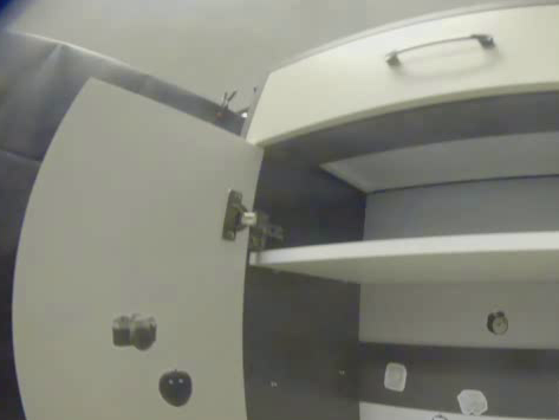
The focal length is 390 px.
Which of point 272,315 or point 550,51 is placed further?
point 272,315

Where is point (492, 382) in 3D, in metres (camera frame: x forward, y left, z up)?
(0.424, -0.292, -0.280)

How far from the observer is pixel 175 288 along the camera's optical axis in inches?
14.75

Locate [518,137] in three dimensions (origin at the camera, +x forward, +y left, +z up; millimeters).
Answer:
(368, -256, 108)

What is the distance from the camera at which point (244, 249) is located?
0.454 meters

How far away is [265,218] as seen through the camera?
486mm

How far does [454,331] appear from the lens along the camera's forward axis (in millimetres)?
494

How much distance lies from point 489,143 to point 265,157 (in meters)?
0.281

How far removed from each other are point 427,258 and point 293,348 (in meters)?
0.252

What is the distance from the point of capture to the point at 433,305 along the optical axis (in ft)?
1.750

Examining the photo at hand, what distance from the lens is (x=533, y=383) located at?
1.251 feet

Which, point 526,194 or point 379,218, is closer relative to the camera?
point 526,194

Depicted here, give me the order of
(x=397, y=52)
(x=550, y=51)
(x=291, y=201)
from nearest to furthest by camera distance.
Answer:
1. (x=550, y=51)
2. (x=397, y=52)
3. (x=291, y=201)

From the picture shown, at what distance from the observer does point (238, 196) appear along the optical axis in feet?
1.500

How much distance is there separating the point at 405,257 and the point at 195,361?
248mm

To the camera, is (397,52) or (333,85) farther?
(333,85)

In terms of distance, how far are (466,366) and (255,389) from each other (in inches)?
12.38

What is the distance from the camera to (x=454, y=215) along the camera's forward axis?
55.9 centimetres

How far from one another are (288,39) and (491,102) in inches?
54.95

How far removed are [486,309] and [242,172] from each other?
40.6cm

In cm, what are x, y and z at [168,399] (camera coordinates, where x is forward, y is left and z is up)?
(32.9, 13.0, -18.9)

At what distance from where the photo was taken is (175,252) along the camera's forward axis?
1.260 feet

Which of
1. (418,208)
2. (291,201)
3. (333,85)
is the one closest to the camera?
(333,85)
